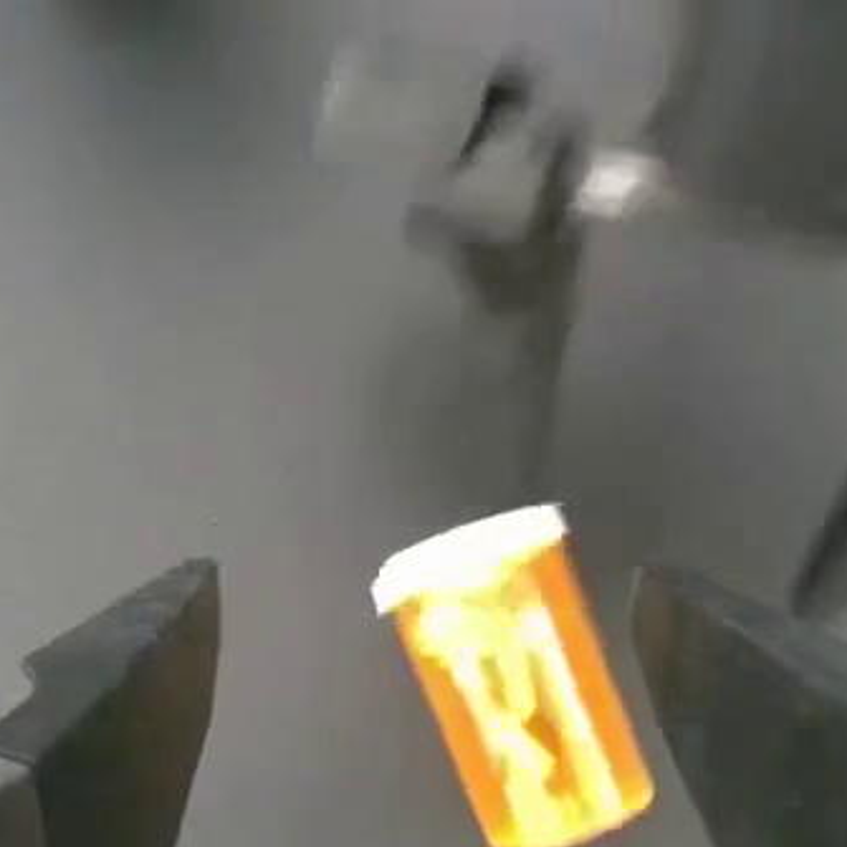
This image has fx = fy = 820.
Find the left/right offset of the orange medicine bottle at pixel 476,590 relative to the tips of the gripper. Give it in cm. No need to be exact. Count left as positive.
-2

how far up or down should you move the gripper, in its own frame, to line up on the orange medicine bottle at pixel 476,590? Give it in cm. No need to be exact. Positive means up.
-3

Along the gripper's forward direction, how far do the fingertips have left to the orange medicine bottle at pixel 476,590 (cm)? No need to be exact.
6

